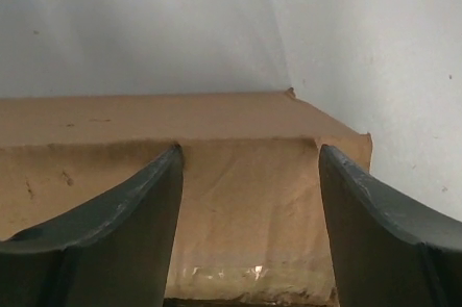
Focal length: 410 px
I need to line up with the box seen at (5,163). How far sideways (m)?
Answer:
It's 0.08 m left.
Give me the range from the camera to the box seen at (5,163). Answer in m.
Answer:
Around 0.14 m.
